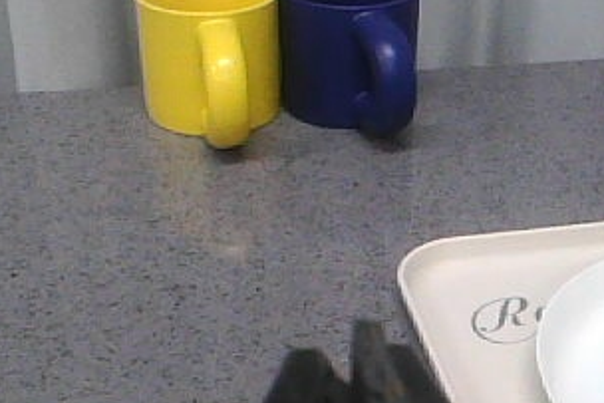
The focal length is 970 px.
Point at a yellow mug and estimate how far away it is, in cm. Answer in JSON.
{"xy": [205, 20], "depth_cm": 56.3}
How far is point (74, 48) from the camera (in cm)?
65.7
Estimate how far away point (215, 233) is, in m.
0.50
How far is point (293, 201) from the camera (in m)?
0.53
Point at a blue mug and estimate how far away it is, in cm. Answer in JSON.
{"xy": [350, 16], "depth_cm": 57.1}
